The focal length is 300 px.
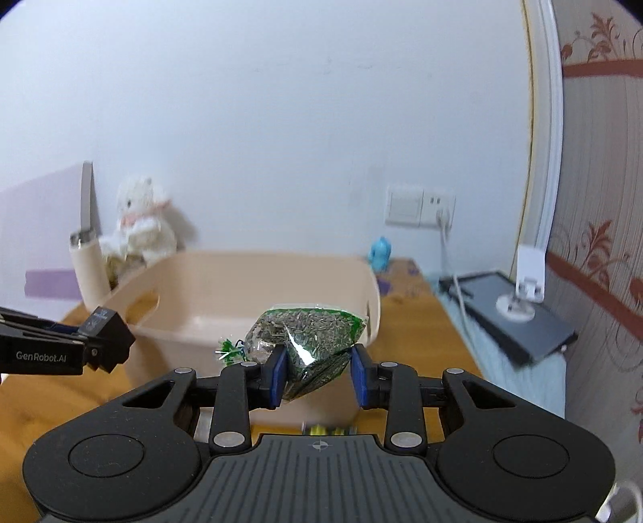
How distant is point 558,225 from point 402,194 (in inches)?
17.13

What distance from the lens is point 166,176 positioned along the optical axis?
0.641 meters

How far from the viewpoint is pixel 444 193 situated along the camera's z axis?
65.8 centimetres

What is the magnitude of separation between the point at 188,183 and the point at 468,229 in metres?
0.708

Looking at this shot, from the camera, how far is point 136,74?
51.4 cm

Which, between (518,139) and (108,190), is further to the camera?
(108,190)

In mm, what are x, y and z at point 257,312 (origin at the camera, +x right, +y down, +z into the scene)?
(-92, 45, 443)

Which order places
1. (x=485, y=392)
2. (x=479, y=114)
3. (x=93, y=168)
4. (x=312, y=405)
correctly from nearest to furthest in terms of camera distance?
(x=485, y=392), (x=312, y=405), (x=479, y=114), (x=93, y=168)

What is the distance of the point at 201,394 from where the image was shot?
0.086 m

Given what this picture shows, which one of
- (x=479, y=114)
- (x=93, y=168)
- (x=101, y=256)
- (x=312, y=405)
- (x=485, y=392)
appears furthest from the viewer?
(x=93, y=168)

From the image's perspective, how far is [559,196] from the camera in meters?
0.571

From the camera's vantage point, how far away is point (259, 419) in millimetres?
274

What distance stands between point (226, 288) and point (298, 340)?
32.4 centimetres

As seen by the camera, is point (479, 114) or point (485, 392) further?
point (479, 114)

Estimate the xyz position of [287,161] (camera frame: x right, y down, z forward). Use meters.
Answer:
(-0.070, -0.271, 0.635)

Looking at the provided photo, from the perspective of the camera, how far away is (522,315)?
537mm

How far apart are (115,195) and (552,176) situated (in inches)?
45.82

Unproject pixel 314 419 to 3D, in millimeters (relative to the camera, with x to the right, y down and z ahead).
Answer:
(-4, 129, 265)

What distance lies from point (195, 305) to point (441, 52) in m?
0.748

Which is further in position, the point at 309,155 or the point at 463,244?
the point at 463,244

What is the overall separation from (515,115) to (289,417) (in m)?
0.818

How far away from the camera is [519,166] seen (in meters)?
0.614

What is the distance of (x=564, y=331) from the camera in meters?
0.479
